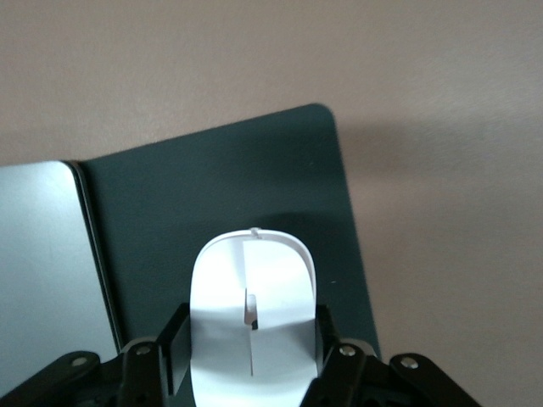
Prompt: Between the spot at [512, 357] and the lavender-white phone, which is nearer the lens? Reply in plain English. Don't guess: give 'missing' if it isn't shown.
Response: missing

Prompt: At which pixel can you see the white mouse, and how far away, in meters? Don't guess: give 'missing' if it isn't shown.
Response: [253, 288], 0.13 m

